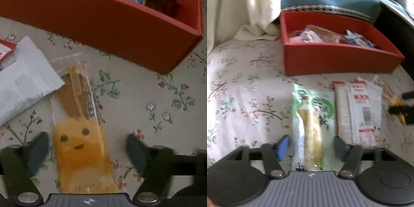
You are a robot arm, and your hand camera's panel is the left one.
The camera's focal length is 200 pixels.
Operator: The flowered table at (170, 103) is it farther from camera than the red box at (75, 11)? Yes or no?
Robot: yes
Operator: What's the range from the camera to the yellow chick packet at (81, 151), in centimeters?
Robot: Looking through the camera, the yellow chick packet at (81, 151) is about 15.4 cm away.
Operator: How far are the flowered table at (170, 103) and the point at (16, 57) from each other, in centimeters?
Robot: The distance from the flowered table at (170, 103) to the point at (16, 57) is 14.9 cm.
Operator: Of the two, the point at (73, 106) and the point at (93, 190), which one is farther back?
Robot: Depth comparison of the point at (73, 106) and the point at (93, 190): the farther is the point at (73, 106).
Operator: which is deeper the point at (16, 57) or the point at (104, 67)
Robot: Ranking the point at (16, 57) and the point at (104, 67) by depth, the farther comes out as the point at (104, 67).
